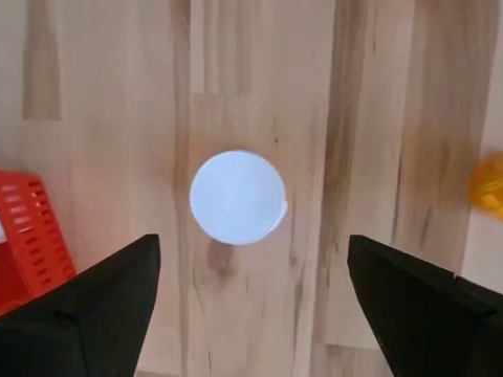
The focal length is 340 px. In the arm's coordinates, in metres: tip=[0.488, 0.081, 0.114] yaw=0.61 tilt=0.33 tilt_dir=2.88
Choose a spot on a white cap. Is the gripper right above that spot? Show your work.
White cap: pixel (238, 197)
Where the gripper would land: (273, 216)
Offset right in the image ≈ -0.017 m
Offset up in the image ≈ 0.008 m
Image right, in the arm's axes = (cos(yaw), sin(yaw)) = (cos(0.61), sin(0.61)) = (0.820, 0.573)
Image up, in the arm's axes = (-sin(yaw), cos(yaw)) = (-0.573, 0.820)
Move = offset right × image right + offset up × image up = -0.017 × (0.820, 0.573) + 0.008 × (-0.573, 0.820) = (-0.019, -0.003) m
New position = tip + move = (0.488, 0.081) + (-0.019, -0.003) = (0.469, 0.078) m
Distance to move = √((-0.019)² + (-0.003)²) = 0.019 m
Lined up (within 0.02 m)? 0.019 < 0.02, so yes
